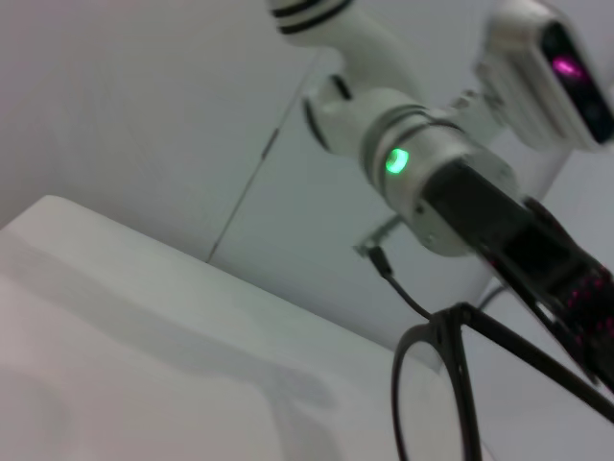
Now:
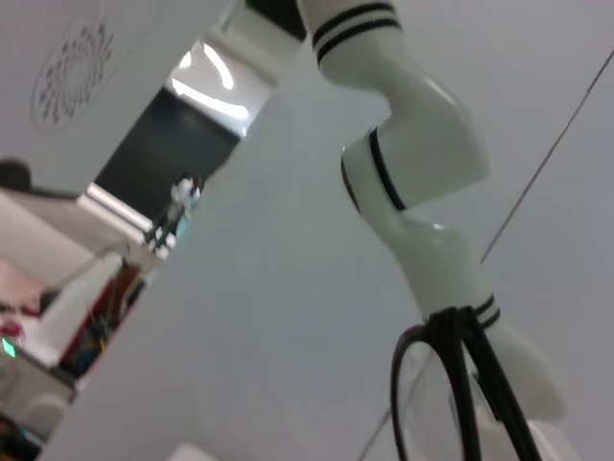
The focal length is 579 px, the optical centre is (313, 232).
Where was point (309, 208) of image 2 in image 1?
out of view
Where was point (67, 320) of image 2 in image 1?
out of view
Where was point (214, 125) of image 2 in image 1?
out of view
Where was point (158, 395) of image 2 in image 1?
[8, 151]
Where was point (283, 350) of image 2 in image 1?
[145, 93]
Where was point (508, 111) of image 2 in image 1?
out of view
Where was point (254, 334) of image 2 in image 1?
[108, 77]
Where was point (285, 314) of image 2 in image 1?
[141, 51]
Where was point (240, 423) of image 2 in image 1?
[108, 174]
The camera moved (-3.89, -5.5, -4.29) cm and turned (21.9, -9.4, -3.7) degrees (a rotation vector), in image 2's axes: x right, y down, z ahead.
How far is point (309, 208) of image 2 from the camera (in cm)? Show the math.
Match in image 1: out of view, so can't triangulate
Depth ≈ 79.0 cm
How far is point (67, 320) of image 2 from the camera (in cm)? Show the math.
Match in image 1: out of view, so can't triangulate
Depth ≈ 201.7 cm
